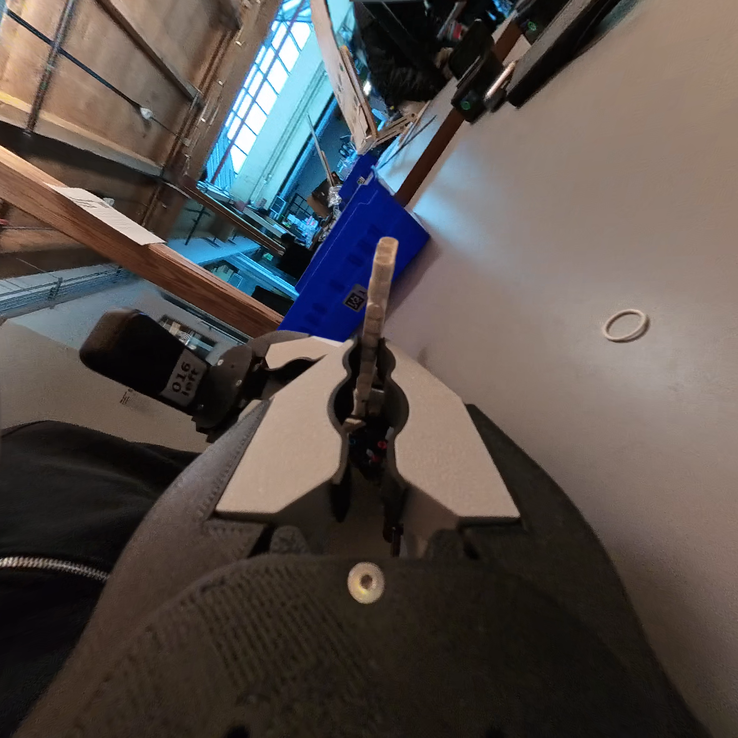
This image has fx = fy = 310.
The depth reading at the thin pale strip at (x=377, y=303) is 122 mm.
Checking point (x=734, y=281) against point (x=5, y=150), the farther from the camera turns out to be point (x=5, y=150).
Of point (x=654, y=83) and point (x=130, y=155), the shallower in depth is point (x=654, y=83).
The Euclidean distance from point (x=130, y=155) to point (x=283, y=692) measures 5618 mm.
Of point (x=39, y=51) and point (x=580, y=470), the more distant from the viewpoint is point (x=39, y=51).
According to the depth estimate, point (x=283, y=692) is 40 mm from the camera.
